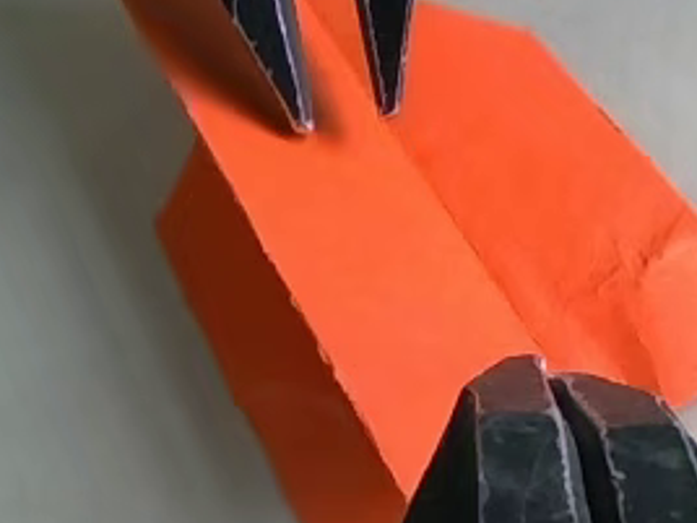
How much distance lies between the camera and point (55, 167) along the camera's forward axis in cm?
18.8

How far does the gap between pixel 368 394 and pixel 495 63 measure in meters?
0.084

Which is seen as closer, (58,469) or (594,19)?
(58,469)

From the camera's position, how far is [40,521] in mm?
156

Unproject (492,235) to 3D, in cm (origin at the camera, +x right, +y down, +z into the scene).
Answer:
(2.5, -0.4, 17.1)

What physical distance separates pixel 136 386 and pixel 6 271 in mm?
32

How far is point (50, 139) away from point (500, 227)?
8.2 cm

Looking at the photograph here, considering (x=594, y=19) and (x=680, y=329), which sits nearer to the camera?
(x=680, y=329)

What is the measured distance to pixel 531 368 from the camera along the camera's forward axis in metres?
0.090

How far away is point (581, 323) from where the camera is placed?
16.1cm

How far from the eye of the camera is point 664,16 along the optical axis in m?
0.194

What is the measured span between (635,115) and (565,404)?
111mm

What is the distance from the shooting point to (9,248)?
0.180 m

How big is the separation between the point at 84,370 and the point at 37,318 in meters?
0.013

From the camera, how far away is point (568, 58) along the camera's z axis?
0.191m

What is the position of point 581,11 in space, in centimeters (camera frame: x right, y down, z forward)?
(4.6, -4.9, 19.6)

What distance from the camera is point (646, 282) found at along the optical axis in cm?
16.2

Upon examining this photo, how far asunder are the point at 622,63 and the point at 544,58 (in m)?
0.015

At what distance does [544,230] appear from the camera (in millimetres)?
170

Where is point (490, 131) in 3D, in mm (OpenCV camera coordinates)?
(26, -23, 182)
